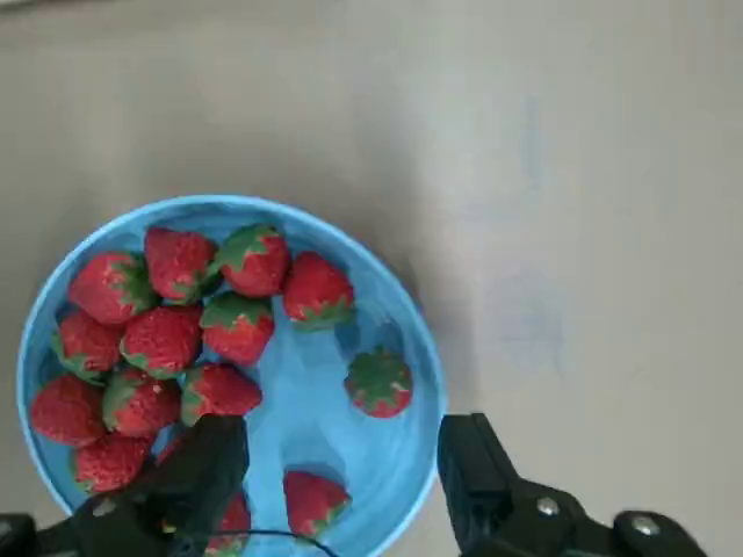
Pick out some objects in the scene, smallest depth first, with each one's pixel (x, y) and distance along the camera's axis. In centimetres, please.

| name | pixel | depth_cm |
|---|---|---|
| red strawberry | [254, 260] | 18.1 |
| red strawberry | [178, 262] | 18.6 |
| red strawberry | [113, 288] | 18.7 |
| red strawberry | [317, 296] | 18.7 |
| red strawberry | [238, 327] | 18.8 |
| red strawberry | [84, 346] | 19.3 |
| red strawberry | [161, 341] | 19.3 |
| red strawberry | [379, 383] | 19.5 |
| red strawberry | [210, 388] | 19.6 |
| red strawberry | [66, 410] | 19.7 |
| red strawberry | [135, 403] | 19.7 |
| red strawberry | [113, 462] | 20.5 |
| red strawberry | [314, 503] | 21.0 |
| blue plate | [305, 419] | 22.5 |

